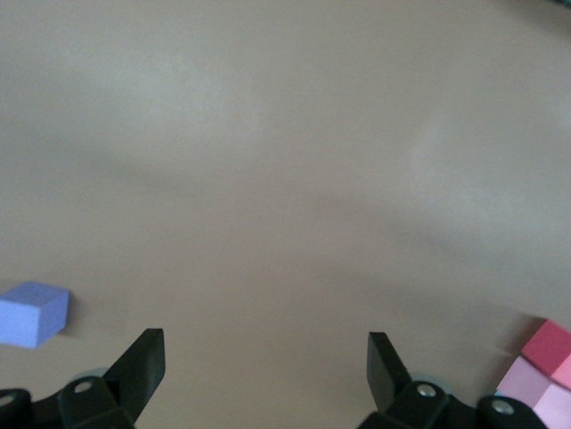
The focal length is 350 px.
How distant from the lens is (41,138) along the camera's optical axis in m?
0.453

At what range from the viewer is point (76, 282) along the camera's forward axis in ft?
1.608

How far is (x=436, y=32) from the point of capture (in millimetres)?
417

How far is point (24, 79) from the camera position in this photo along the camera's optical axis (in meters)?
0.439

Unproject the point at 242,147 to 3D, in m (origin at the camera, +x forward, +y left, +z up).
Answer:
(0.449, 0.060, 0.092)

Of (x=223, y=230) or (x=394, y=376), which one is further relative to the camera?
(x=223, y=230)

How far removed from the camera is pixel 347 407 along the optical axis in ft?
1.699

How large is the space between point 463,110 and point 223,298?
405mm

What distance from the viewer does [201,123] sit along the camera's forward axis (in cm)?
44.5

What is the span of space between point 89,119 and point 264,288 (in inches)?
12.68

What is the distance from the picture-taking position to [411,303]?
48.5 centimetres

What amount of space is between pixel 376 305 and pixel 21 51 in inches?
22.45

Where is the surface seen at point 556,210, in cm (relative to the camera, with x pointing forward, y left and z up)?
(45.6, -35.7, 1.0)

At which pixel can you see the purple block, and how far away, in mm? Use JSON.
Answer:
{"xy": [34, 313], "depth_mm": 438}

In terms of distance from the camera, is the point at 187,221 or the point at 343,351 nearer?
the point at 187,221

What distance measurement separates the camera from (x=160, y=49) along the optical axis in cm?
42.9

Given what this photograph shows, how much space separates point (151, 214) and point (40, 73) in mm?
224
